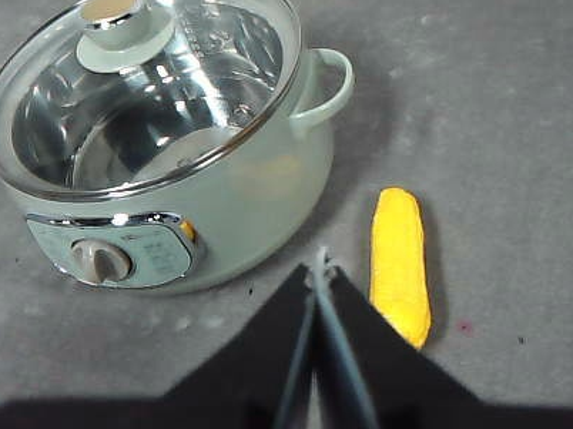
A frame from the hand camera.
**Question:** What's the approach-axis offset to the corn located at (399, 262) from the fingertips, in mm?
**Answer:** Along the gripper's pointing direction, the corn located at (399, 262) lies ahead of the fingertips by 274 mm.

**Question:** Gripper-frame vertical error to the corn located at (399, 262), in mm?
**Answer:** The TCP, moving up or down in gripper coordinates to center on the corn located at (399, 262), needs to go 154 mm down.

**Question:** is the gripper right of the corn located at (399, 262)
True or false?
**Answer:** False

